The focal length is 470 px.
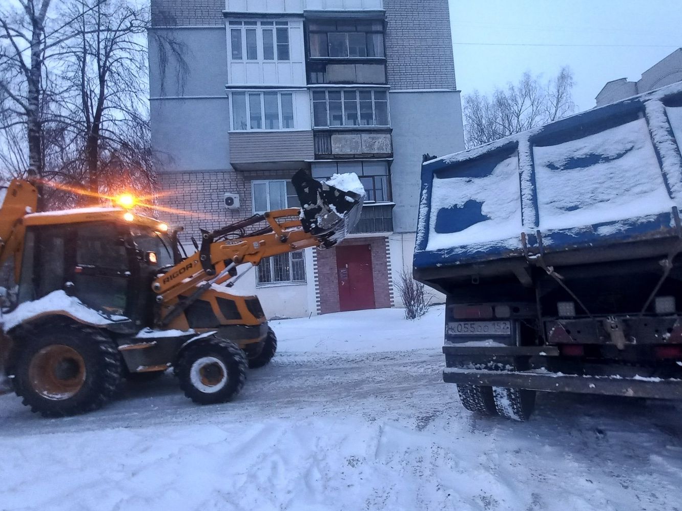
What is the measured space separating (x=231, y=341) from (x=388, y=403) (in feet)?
7.83

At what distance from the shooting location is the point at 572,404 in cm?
456

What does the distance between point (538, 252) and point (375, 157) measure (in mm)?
17545

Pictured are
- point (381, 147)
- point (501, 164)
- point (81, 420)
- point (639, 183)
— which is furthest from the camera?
point (381, 147)

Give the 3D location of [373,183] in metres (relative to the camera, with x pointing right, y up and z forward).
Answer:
(1.48, 3.19, 20.70)

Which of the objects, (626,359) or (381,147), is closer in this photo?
(626,359)

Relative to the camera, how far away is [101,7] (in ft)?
46.0

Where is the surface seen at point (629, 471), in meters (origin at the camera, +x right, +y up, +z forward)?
(2.03, -1.53, 3.14)

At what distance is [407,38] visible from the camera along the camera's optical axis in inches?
862

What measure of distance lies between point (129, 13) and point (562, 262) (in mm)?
15411

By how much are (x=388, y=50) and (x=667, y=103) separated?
66.6 feet

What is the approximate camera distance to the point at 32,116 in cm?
1296

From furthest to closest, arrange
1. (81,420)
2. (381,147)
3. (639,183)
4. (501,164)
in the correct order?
1. (381,147)
2. (81,420)
3. (501,164)
4. (639,183)

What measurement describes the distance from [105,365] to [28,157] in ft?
35.7

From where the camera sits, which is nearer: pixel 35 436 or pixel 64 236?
pixel 35 436

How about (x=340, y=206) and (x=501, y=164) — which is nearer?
(x=501, y=164)

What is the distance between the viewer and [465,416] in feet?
14.6

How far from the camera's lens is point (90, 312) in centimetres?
567

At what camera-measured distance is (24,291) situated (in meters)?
5.82

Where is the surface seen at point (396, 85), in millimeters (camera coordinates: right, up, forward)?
(2624, 7886, 21717)

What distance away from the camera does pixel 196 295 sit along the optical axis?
6.27 meters

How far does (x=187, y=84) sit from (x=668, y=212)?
20.8 meters

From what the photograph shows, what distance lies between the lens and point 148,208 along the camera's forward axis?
38.8ft
